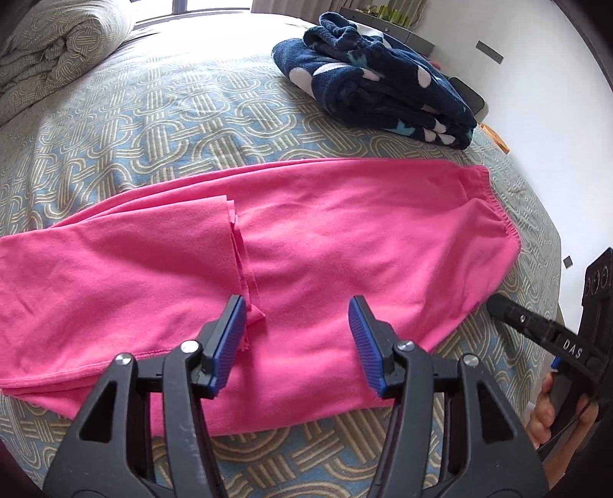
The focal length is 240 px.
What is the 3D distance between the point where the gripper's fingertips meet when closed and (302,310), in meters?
0.009

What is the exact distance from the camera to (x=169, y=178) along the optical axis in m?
0.181

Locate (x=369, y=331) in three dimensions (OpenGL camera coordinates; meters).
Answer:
(0.030, -0.037, -0.090)

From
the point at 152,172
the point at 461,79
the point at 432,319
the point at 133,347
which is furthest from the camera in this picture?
the point at 461,79

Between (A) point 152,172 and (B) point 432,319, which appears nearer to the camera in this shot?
(B) point 432,319

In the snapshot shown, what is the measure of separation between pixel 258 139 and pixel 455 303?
0.781 feet

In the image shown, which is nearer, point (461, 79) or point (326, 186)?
point (326, 186)

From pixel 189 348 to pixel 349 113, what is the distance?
0.906 ft

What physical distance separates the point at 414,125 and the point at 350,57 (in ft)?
0.437

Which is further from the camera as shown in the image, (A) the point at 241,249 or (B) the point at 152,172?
(B) the point at 152,172

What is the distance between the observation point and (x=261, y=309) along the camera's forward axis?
0.132m

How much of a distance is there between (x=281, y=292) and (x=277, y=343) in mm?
31

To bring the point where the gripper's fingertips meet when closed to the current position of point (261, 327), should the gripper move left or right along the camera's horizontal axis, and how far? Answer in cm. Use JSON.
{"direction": "left", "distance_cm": 2.0}

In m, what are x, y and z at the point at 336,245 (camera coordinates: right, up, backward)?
(0.027, -0.002, -0.157)

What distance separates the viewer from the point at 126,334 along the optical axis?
0.104m

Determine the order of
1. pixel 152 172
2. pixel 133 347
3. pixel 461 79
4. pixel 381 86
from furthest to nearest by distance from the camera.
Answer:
pixel 461 79 → pixel 381 86 → pixel 152 172 → pixel 133 347

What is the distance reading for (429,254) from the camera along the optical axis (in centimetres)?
15.9

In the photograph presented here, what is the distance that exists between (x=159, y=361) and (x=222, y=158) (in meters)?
0.182

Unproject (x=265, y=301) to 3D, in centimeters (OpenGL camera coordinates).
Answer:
(-1.9, -3.5, -13.7)

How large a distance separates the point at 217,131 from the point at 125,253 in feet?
0.525

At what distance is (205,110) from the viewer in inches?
9.38

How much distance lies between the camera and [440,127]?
28.0cm

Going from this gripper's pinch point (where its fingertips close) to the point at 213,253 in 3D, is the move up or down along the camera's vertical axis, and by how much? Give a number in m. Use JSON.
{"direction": "up", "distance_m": 0.028}

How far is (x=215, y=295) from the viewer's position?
129 mm

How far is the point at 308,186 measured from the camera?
0.190 meters

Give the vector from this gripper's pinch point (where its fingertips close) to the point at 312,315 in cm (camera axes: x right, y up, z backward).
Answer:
(0.9, -0.9, -0.5)

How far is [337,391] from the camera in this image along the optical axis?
11.0cm
